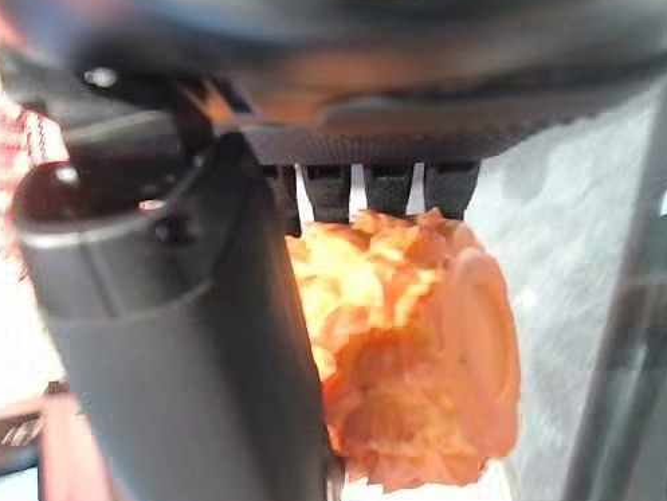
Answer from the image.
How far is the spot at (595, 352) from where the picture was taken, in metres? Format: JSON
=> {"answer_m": 0.234}
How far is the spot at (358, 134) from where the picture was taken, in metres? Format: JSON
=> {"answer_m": 0.067}
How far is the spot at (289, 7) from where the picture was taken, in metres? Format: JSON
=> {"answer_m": 0.042}
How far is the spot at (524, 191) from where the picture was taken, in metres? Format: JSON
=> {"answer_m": 0.272}
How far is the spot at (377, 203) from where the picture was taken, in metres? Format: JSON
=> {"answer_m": 0.131}
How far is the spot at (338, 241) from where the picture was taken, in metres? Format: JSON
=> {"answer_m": 0.118}
